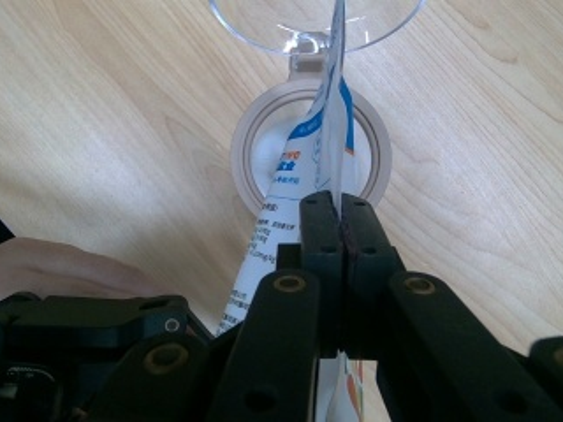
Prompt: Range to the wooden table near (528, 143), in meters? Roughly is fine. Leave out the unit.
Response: 0.27

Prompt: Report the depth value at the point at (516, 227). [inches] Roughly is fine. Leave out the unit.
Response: 11

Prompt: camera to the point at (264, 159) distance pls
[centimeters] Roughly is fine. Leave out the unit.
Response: 19

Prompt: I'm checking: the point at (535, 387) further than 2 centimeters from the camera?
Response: yep

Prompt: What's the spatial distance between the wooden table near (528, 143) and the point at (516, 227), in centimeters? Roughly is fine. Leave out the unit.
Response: 6

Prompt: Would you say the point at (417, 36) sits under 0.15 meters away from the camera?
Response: nope

